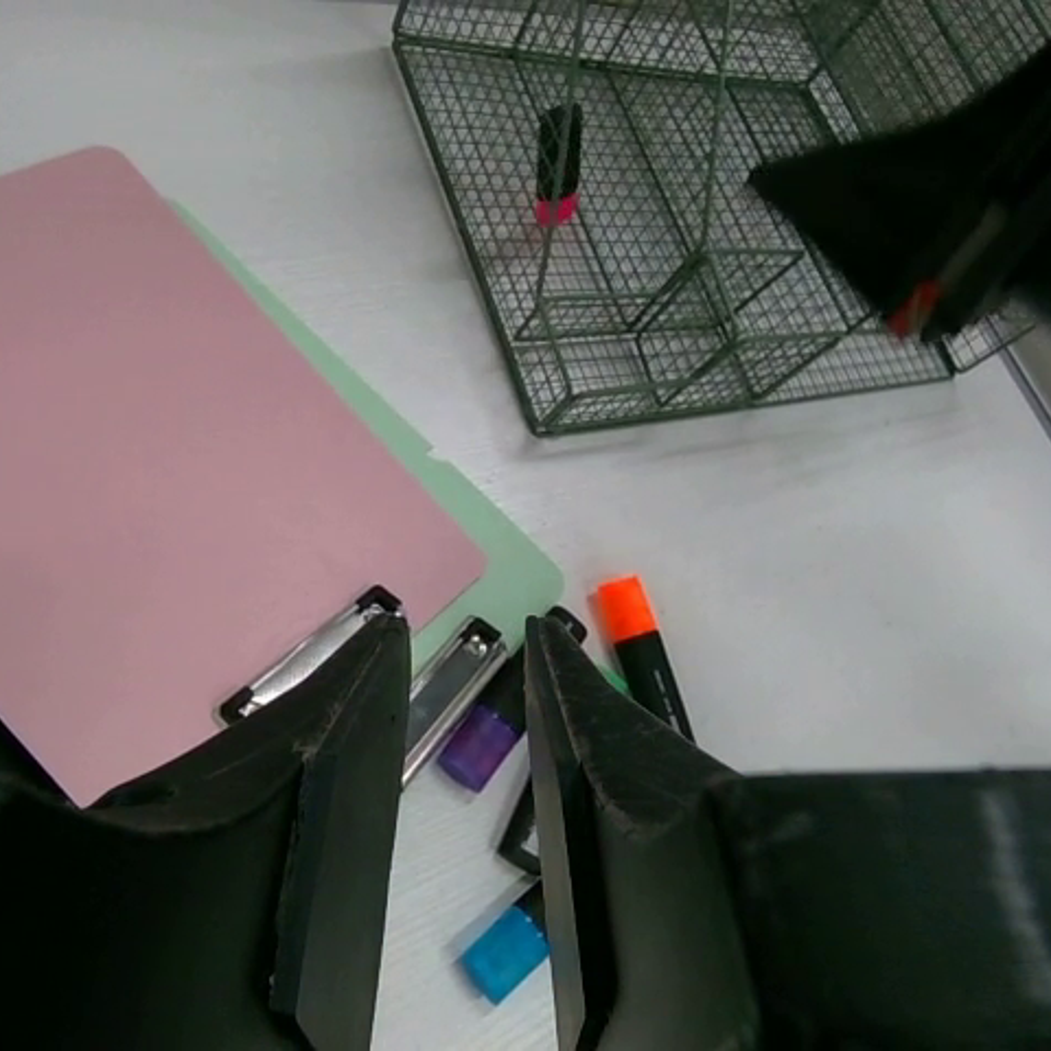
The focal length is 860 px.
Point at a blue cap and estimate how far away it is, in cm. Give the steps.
Position in the image: (509, 951)
Endpoints: (495, 923), (537, 965)
Size in pixels = √((537 - 495)² + (965 - 923)²) = 59 px
Physical size ≈ 2.5 cm
Distance from the camera = focal length · physical size / size in pixels = 860 · 2.5 / 59 = 36.4 cm
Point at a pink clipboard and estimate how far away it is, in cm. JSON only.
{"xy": [62, 436], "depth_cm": 38.5}
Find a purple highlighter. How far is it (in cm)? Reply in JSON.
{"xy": [495, 723], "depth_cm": 40.5}
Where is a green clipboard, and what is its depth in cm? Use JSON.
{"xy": [520, 585], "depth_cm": 45.3}
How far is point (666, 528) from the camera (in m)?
0.507
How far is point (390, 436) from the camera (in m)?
0.455
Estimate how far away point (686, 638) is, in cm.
48.3
